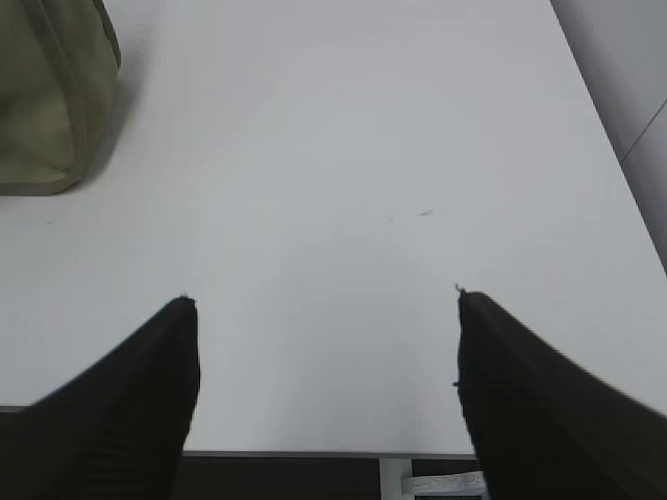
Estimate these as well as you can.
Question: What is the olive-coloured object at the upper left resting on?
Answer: a white tabletop

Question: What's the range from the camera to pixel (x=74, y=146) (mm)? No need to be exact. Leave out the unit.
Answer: 412

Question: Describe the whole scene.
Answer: A mostly empty white tabletop fills the view, with a few small dark marks on it. Part of an olive-coloured object, possibly a bag, shows at the upper left. Dark gripper fingers reach in from the lower left and lower right, and a pale metal piece is visible below the table's near edge.

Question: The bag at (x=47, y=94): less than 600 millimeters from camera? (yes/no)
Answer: Yes

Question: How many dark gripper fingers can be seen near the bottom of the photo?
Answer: There are two dark gripper fingers.

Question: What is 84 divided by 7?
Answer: 84 divided by 7 is 12.

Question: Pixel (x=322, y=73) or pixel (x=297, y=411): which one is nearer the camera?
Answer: pixel (x=297, y=411)

